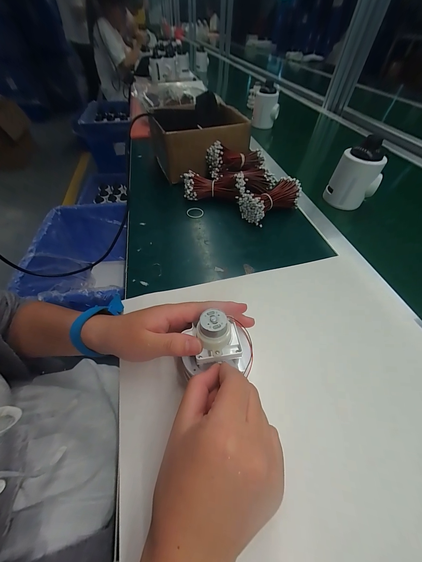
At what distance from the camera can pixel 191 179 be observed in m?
0.427

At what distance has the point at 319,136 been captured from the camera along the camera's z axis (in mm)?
1085

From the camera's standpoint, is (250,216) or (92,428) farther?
(250,216)

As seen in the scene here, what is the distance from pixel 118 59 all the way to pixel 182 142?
1530 mm

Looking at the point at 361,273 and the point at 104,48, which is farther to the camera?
the point at 104,48

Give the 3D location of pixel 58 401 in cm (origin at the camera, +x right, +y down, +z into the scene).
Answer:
(-21.9, 17.4, 30.8)

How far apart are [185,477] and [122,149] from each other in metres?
1.605

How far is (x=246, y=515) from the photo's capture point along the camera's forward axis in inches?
4.57

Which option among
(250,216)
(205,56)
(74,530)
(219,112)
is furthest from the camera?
(205,56)

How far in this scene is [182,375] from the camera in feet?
0.789

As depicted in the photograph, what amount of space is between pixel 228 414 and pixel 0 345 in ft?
0.863

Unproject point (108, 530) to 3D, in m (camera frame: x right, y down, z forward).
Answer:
(-0.123, 0.300, 0.257)

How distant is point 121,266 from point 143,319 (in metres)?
0.806

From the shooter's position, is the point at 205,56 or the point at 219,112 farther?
the point at 205,56

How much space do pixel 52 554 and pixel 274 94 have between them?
1107mm

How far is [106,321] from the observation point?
0.753 feet

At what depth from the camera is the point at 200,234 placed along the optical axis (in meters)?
0.398

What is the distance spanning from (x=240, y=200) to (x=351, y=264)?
220 millimetres

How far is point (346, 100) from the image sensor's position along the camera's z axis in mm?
1006

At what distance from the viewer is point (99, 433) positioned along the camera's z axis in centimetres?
32.0

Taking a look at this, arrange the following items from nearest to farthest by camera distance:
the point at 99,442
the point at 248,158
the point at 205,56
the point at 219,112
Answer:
the point at 99,442
the point at 248,158
the point at 219,112
the point at 205,56

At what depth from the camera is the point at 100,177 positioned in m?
1.400

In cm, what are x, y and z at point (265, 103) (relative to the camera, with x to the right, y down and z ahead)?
(19.2, -63.0, 75.7)
